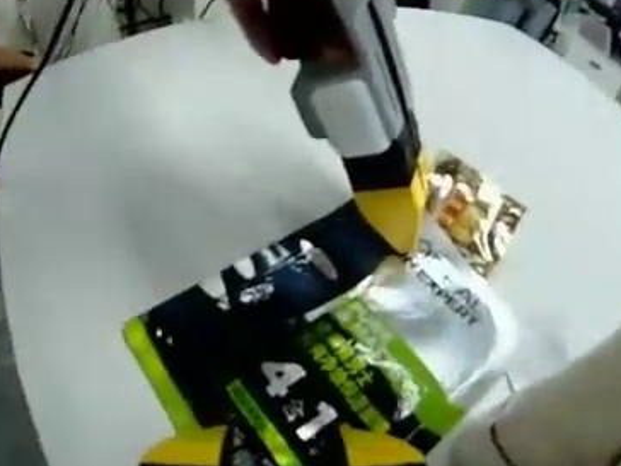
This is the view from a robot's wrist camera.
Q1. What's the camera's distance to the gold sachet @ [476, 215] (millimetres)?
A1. 190

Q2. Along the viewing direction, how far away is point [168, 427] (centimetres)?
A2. 11.1

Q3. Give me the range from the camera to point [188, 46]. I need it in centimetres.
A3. 32.2

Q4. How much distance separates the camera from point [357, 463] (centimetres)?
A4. 7.5

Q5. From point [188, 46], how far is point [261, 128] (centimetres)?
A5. 17.8

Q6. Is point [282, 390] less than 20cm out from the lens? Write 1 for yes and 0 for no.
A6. 1

